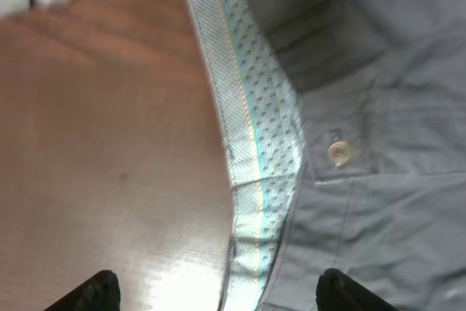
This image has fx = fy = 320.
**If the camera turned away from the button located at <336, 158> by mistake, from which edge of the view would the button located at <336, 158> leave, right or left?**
Right

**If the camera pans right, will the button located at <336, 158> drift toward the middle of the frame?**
Yes

